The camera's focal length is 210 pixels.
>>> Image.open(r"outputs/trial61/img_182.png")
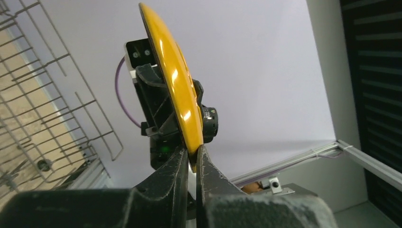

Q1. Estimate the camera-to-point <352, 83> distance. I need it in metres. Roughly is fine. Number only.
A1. 2.19

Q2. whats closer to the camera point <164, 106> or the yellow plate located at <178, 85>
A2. yellow plate located at <178, 85>

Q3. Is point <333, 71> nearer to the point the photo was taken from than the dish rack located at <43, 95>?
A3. No.

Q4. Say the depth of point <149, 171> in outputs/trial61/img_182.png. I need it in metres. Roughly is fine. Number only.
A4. 0.09

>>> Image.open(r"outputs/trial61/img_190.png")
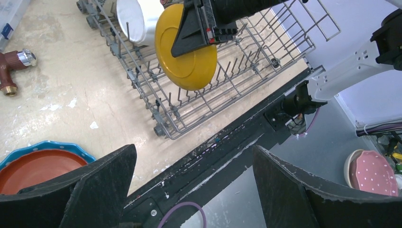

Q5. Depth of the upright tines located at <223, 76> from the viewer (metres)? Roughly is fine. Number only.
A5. 0.64

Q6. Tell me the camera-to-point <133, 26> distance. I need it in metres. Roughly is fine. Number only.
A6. 0.47

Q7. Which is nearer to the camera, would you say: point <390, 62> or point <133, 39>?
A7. point <390, 62>

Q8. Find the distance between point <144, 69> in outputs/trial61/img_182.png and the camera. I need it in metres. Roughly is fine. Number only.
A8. 0.27

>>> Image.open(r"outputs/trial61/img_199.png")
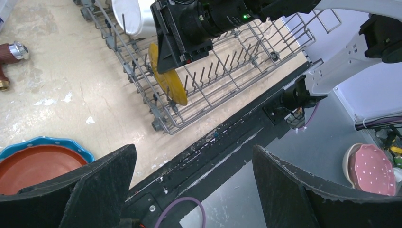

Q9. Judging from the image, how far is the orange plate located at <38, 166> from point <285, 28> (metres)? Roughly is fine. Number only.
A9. 0.86

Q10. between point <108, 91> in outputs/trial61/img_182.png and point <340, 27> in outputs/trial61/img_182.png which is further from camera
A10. point <340, 27> in outputs/trial61/img_182.png

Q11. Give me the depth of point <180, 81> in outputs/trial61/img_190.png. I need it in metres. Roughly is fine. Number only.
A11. 0.37

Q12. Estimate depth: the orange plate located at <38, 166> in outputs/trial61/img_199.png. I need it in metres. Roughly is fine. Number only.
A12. 0.40

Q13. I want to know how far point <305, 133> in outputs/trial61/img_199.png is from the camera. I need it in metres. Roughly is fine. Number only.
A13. 0.69

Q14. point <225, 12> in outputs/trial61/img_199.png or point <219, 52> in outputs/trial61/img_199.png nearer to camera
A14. point <225, 12> in outputs/trial61/img_199.png

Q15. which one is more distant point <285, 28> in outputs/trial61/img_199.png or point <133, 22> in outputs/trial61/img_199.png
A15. point <285, 28> in outputs/trial61/img_199.png

